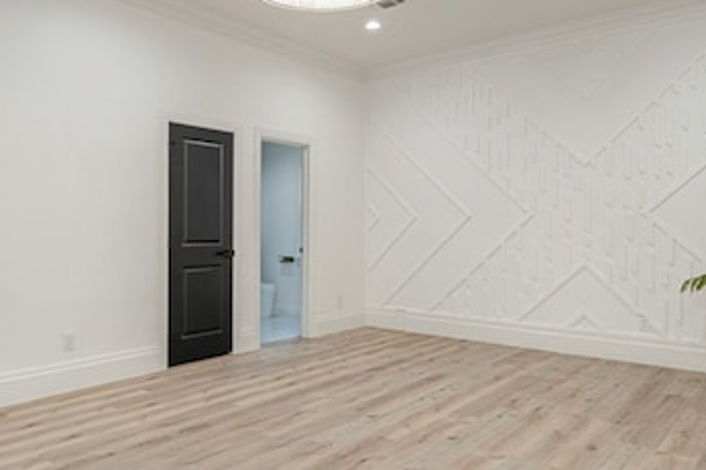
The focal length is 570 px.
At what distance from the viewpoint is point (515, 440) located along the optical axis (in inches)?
134

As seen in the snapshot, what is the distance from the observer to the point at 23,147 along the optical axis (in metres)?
3.82

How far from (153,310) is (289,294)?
11.1 feet

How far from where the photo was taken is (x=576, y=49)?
228 inches

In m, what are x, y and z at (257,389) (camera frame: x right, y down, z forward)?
(-0.74, 1.17, 4.28)

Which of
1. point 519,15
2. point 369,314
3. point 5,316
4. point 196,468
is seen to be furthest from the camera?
point 369,314

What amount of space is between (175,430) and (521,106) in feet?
15.2

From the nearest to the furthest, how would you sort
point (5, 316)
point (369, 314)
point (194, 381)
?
point (5, 316) < point (194, 381) < point (369, 314)

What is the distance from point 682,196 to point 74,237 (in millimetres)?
5121

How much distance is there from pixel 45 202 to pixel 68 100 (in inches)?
31.3

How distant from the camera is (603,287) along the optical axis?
18.6ft

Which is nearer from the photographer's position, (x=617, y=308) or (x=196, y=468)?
(x=196, y=468)

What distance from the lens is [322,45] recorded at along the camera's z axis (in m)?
6.17

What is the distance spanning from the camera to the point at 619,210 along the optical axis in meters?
5.59

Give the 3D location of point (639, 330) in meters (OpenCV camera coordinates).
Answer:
(2.56, 0.87, 5.50)

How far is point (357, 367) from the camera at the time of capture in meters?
5.05

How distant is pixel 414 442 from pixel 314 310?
3.27 m

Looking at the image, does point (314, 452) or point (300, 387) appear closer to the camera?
point (314, 452)

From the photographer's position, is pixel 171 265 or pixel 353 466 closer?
pixel 353 466

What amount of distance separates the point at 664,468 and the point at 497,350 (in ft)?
9.19

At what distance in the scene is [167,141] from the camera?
4.80 m

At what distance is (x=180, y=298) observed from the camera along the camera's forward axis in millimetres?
4919

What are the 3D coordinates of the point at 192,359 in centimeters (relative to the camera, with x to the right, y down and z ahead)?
(-147, 112, 503)
